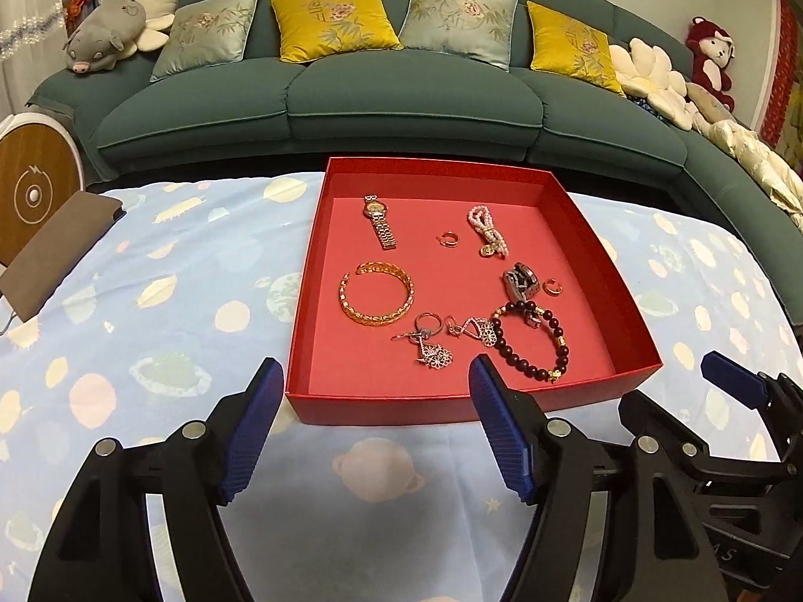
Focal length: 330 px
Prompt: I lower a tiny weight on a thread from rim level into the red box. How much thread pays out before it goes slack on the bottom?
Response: roughly 4.7 centimeters

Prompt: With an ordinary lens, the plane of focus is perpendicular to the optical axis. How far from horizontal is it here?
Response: roughly 38°

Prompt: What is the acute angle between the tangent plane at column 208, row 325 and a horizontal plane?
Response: roughly 0°

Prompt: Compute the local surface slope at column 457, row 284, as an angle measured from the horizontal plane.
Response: roughly 1°

